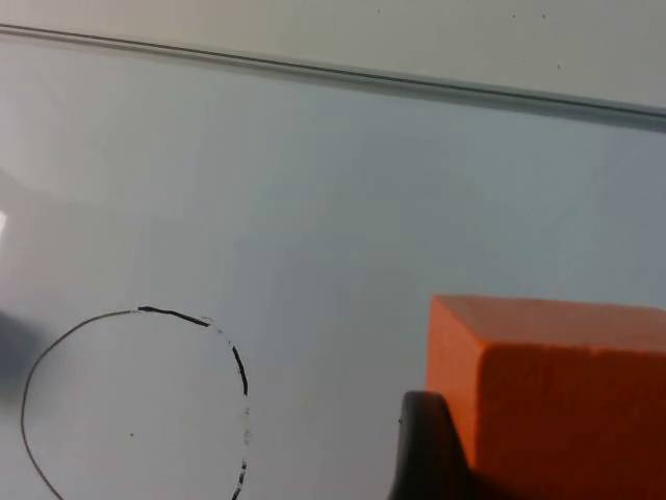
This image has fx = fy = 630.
Prompt: Next: the hand-drawn black circle at pixel (x=136, y=400) or the orange cube at pixel (x=562, y=396), which is closer to the camera? Tell me briefly.
Response: Closer: the orange cube

Prompt: How far apart are the orange cube at pixel (x=562, y=396) and the whiteboard at pixel (x=343, y=199) in real space, point to point? Answer in mm. Tell me briefly.
Response: It comes to 318 millimeters.

Prompt: How far is the whiteboard at pixel (x=343, y=199) from me, looking through this camera? Answer in mm. Tell me briefly.
Response: That's 403 millimeters.

